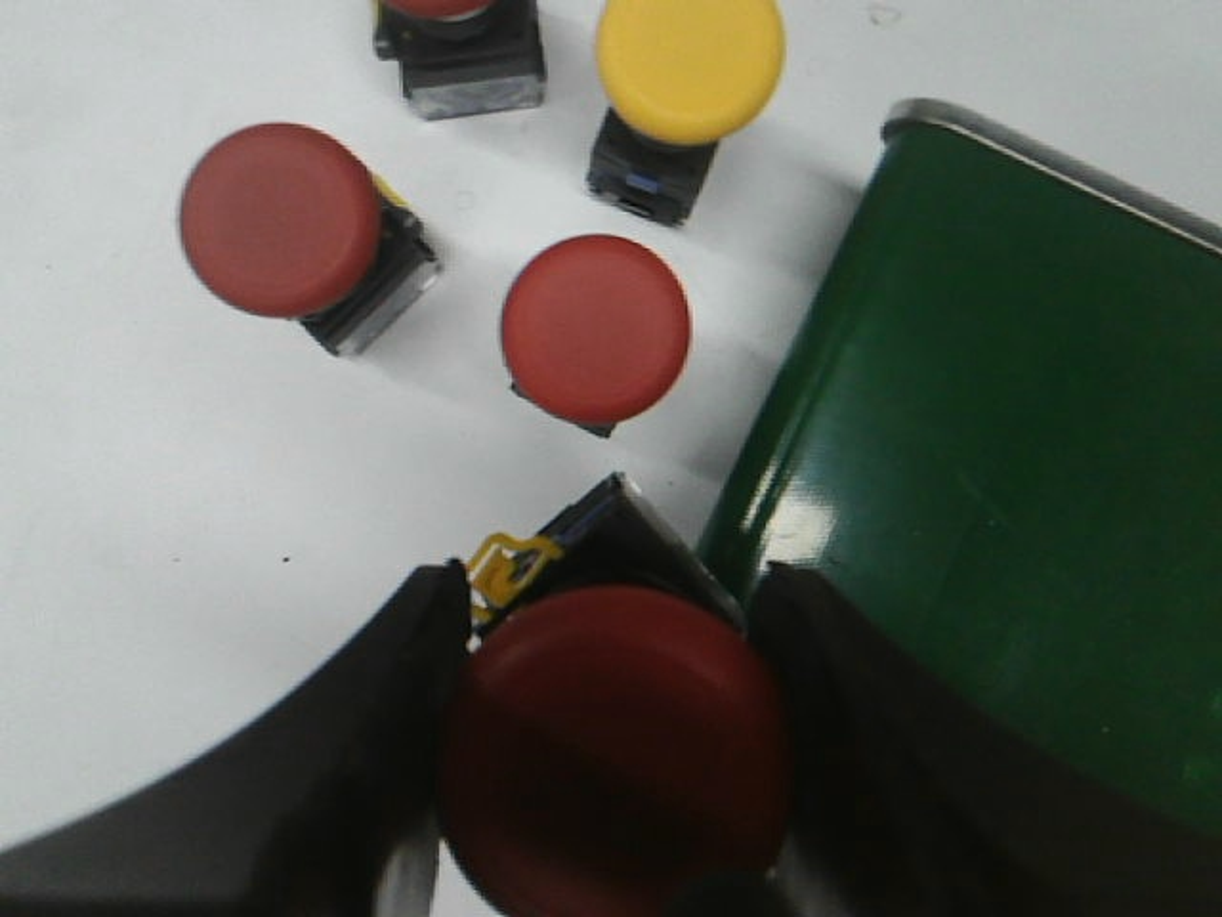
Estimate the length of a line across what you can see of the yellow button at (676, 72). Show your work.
Real size ~ 3.5 cm
Opposite edges: (602, 72), (779, 72)
Size in pixels = 779 - 602 = 177 px
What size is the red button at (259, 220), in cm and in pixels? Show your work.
Real size ~ 3.8 cm
Opposite edges: (180, 220), (379, 220)
Size in pixels = 379 - 180 = 199 px
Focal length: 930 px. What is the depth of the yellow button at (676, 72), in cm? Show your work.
Depth = focal length * real size / size in pixels = 930 * 3.5 / 177 = 18.4 cm
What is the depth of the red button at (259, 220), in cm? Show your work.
Depth = focal length * real size / size in pixels = 930 * 3.8 / 199 = 17.8 cm
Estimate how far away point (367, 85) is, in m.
0.260
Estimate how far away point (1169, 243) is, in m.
0.194
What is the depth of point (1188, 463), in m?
0.194
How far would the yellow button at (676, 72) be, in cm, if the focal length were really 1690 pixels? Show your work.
Depth = focal length * real size / size in pixels = 1690 * 3.5 / 177 = 33.4 cm
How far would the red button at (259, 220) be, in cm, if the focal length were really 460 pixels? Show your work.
Depth = focal length * real size / size in pixels = 460 * 3.8 / 199 = 8.8 cm
